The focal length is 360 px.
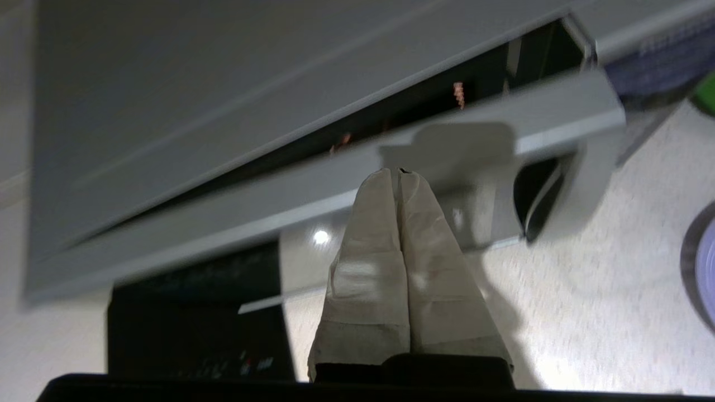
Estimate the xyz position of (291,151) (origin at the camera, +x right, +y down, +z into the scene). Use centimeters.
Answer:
(-3.8, -2.8, 20.1)

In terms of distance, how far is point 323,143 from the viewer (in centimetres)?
19.9

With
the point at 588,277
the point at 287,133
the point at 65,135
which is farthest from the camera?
the point at 588,277

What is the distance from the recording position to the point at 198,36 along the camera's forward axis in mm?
248

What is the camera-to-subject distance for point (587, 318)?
0.370m

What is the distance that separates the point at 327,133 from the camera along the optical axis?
7.72 inches

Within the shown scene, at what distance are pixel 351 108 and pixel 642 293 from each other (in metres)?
0.364

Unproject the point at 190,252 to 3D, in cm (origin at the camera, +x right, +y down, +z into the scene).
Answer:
(-9.8, 2.9, 20.8)

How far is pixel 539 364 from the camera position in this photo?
1.228 feet

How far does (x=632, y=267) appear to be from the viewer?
367 millimetres

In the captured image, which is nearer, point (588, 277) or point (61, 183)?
point (61, 183)

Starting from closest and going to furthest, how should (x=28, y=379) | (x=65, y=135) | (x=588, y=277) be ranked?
(x=65, y=135) → (x=588, y=277) → (x=28, y=379)

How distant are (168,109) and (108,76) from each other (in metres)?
0.082

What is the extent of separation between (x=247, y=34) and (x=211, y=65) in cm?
3.1

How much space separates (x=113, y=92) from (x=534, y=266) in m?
0.428

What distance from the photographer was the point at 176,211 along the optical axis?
0.711ft

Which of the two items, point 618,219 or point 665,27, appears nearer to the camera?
point 665,27

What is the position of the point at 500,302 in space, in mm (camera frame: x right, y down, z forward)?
(158, 112, 401)

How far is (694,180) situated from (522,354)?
0.828 ft

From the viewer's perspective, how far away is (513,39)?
0.544ft

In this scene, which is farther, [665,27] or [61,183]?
[61,183]

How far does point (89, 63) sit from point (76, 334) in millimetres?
538

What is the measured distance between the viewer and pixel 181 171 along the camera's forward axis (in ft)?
0.718
